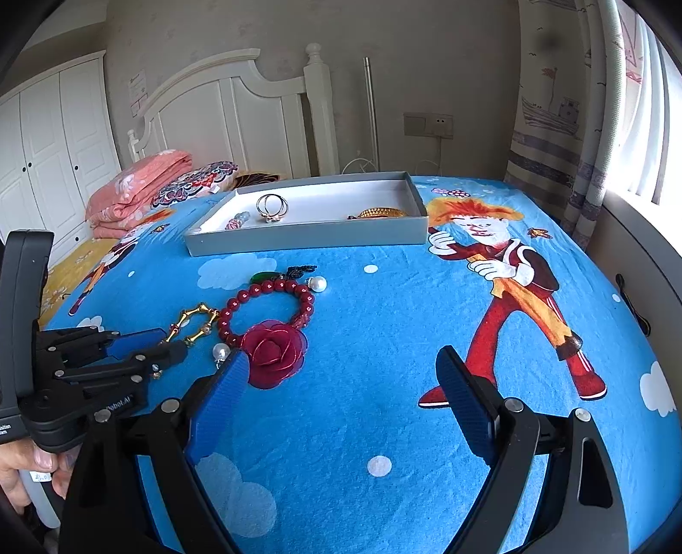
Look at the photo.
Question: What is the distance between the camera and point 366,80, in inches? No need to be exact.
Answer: 27 in

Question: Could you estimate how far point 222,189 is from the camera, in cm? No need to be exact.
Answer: 82 cm

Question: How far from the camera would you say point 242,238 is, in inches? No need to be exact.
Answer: 11 in

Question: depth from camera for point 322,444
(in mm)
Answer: 124 mm

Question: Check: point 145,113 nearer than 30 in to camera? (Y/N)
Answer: N

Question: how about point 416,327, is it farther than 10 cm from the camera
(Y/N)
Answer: Y

